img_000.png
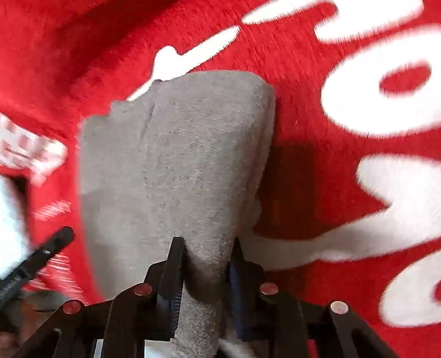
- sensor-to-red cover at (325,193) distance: 14.2 cm
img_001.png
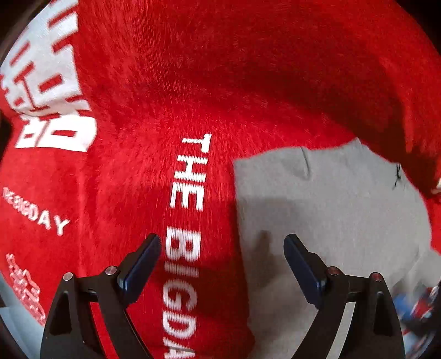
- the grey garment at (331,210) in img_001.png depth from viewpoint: 16.0 cm
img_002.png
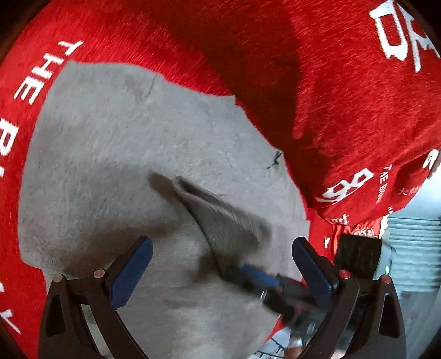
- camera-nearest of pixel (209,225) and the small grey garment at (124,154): the small grey garment at (124,154)
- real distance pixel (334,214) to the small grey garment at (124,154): 64.4 cm
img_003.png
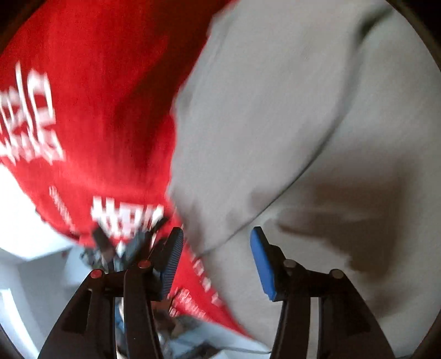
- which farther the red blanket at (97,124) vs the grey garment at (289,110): the red blanket
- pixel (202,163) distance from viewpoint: 25.2 cm
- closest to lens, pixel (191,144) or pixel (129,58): pixel (129,58)
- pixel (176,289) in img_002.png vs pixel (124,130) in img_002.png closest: pixel (124,130) in img_002.png
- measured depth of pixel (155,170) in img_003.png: 33.6 cm
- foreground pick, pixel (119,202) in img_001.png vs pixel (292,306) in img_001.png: pixel (292,306) in img_001.png
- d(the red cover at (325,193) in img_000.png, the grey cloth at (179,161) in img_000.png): 9.5 cm
